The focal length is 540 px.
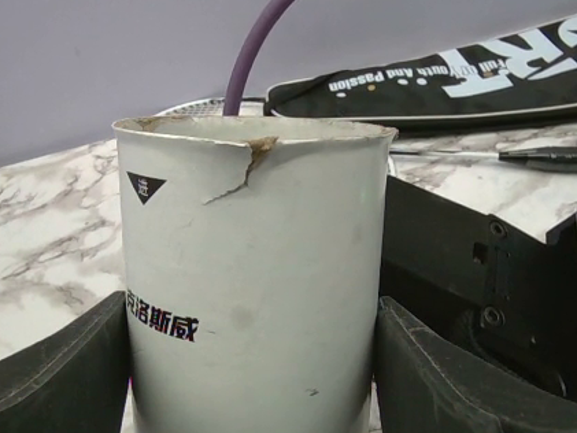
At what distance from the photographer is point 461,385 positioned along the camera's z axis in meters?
0.08

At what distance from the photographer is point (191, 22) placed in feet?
2.20

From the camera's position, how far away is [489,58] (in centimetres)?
70.8

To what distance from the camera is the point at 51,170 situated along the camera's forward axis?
71.0 centimetres

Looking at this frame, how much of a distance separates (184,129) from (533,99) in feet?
1.98

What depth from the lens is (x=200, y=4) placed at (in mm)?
657

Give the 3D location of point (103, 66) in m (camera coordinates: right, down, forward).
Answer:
(-0.235, -0.190, 0.682)

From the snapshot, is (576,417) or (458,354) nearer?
(576,417)

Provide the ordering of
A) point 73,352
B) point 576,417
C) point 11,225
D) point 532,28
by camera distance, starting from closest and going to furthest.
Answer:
point 576,417, point 73,352, point 11,225, point 532,28

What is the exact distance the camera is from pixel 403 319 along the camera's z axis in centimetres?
12.1

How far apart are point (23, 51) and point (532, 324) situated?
663mm

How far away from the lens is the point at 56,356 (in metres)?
0.10

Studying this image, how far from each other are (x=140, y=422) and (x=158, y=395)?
0.02 metres

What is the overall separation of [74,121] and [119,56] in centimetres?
11.6

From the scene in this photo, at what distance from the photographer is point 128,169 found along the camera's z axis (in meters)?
0.11

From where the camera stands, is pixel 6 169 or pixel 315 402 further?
pixel 6 169

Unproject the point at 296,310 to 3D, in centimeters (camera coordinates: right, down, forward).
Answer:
(0.2, 1.9, 10.7)

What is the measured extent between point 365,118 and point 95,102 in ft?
1.17

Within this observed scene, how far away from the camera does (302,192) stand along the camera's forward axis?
0.334 feet

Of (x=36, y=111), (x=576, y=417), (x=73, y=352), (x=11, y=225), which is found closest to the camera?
(x=576, y=417)

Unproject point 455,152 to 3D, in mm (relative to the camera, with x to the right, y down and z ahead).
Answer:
(188, -72, 611)

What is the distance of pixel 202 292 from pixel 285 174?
0.03 meters
